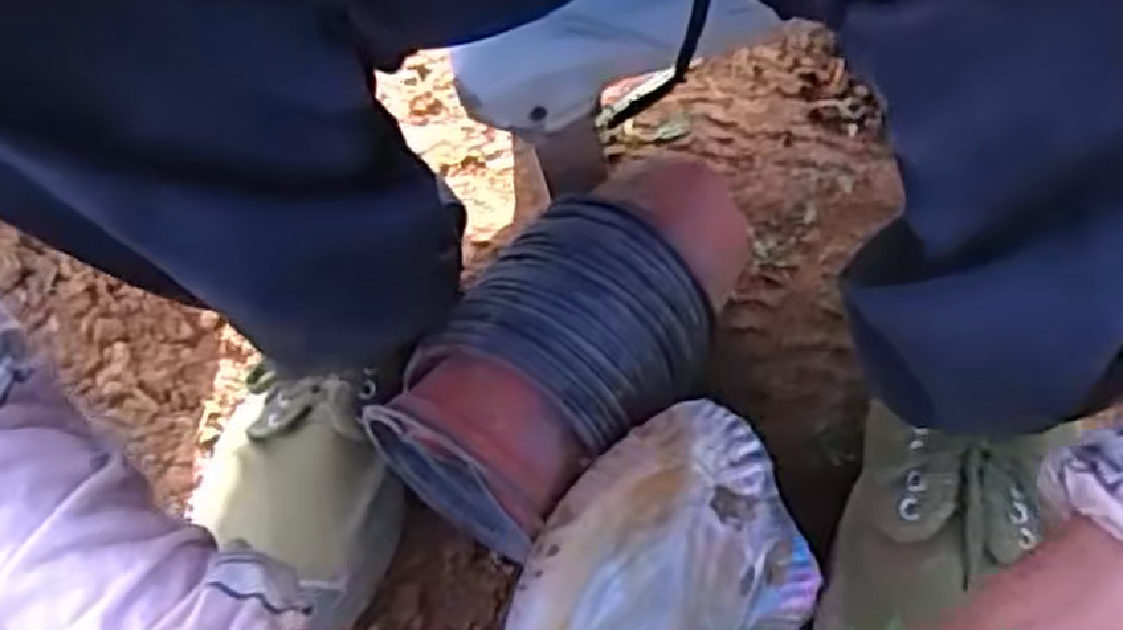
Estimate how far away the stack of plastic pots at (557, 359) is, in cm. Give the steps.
Opposite edges: (727, 188), (422, 499)
Actual span ≈ 18.5 cm
Apparent span = √((727 − 422)² + (499 − 188)²) = 436 px
Focal length ≈ 1060 px
Distance = focal length × actual span ÷ apparent span = 1060 × 18.5 ÷ 436 = 45.0 cm
